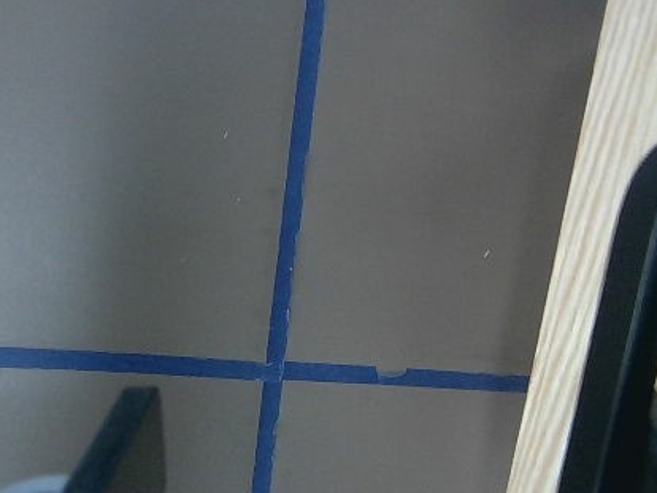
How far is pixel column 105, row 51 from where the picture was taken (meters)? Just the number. 0.346
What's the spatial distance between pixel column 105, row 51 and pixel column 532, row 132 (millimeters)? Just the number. 217
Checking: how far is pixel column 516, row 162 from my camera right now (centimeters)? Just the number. 38.8
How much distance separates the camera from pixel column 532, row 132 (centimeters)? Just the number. 38.7
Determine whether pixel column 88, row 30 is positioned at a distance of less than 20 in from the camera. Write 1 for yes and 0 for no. 1
